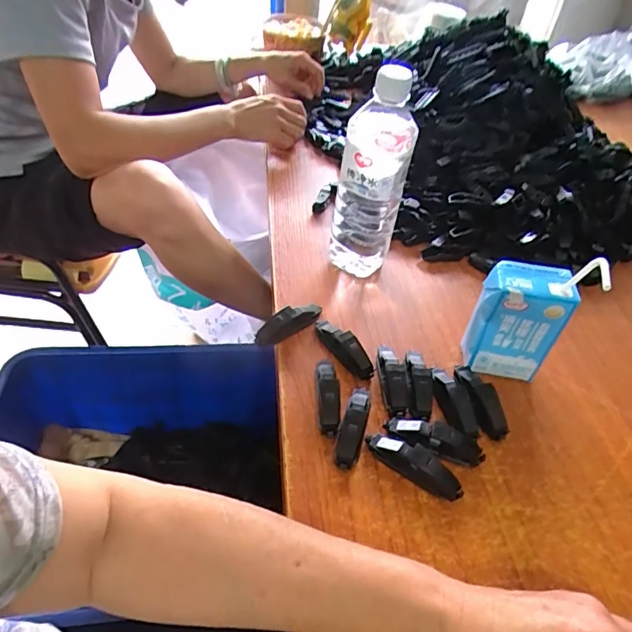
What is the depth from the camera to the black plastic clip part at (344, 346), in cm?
47.3
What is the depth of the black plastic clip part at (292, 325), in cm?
48.8
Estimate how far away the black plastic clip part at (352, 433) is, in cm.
41.1
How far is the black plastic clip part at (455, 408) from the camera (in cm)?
43.8
